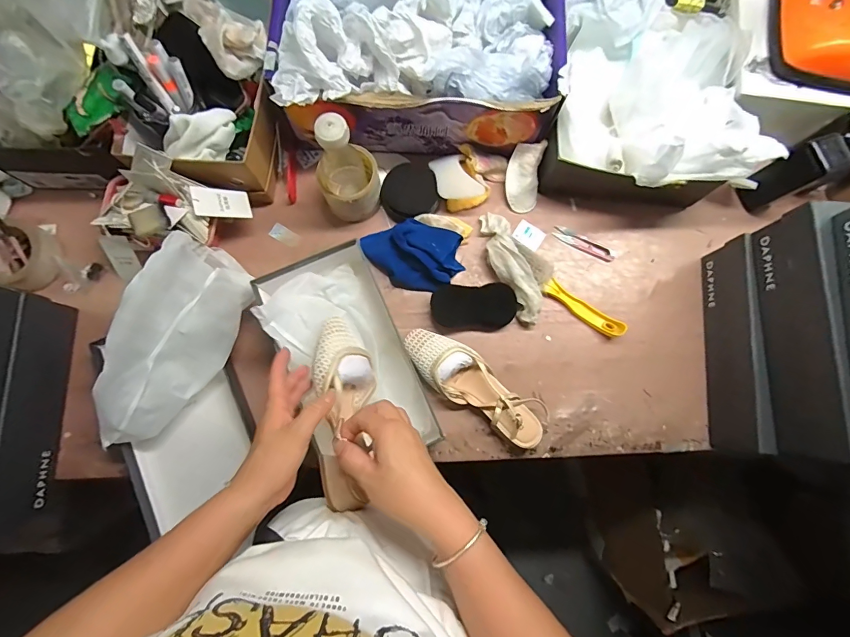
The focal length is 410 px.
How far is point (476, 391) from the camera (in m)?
0.561
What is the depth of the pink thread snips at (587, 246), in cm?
65.6
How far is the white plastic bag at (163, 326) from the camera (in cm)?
53.3
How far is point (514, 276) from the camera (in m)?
0.603
